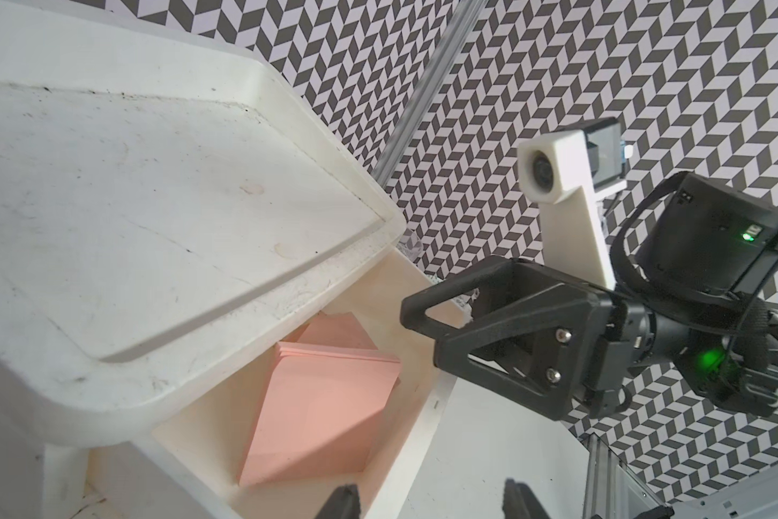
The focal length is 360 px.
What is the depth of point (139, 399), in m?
0.116
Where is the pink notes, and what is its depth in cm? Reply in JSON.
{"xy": [323, 404], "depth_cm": 23.9}
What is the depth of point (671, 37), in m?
0.574
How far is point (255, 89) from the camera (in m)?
0.323
